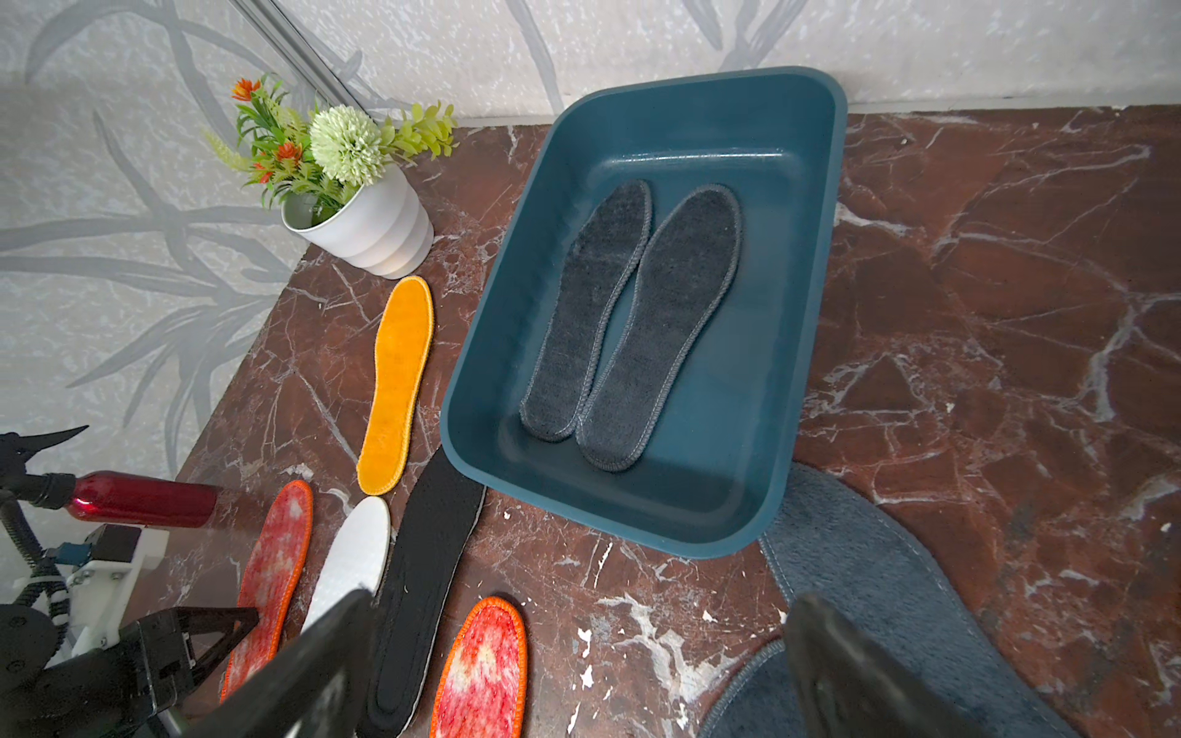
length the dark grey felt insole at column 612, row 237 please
25.4 cm.
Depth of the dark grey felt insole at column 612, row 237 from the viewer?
40.1 cm.
